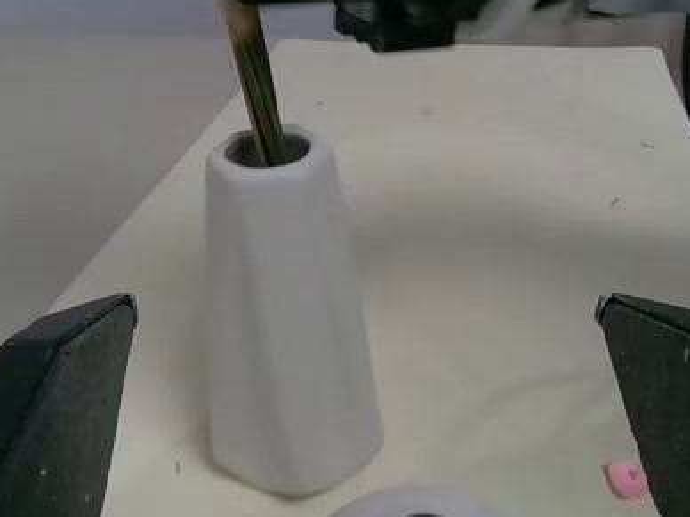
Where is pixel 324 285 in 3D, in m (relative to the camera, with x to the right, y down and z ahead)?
(-0.007, 0.010, 0.249)

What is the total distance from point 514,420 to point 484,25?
6.90 inches

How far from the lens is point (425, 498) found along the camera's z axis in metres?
0.181

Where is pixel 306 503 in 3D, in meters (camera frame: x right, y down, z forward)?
(-0.016, 0.100, 0.283)

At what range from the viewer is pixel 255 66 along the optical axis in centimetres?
21.2

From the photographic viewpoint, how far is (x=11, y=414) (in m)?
0.065

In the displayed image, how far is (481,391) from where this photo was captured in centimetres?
33.2

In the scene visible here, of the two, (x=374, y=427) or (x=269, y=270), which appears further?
(x=374, y=427)

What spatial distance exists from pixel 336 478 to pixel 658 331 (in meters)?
0.218

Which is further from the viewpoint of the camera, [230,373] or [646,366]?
[230,373]

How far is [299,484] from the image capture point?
278 mm

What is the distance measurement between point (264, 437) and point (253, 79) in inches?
5.31

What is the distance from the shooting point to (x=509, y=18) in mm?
227

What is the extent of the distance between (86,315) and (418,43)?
0.172m

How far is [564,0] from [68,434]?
0.238 meters

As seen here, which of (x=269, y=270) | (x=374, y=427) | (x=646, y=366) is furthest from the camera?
(x=374, y=427)

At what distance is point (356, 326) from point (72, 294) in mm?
211

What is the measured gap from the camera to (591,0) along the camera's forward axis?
0.864 feet

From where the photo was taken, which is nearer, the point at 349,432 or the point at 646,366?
the point at 646,366

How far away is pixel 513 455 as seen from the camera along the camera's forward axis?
30.2cm

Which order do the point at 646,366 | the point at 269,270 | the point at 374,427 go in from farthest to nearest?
the point at 374,427, the point at 269,270, the point at 646,366

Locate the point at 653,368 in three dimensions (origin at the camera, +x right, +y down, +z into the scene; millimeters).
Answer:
(40, 14, 92)

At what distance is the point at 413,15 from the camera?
21.8 cm
